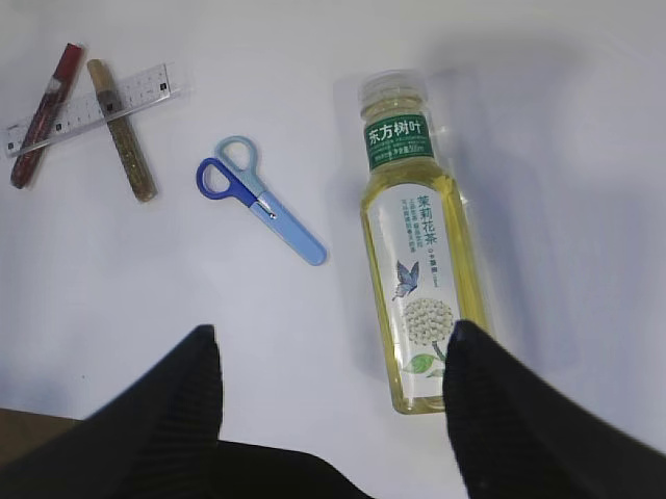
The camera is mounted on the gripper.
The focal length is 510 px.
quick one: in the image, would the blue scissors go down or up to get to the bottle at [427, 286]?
down
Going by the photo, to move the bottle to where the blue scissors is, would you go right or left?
left
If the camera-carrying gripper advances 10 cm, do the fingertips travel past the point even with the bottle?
no
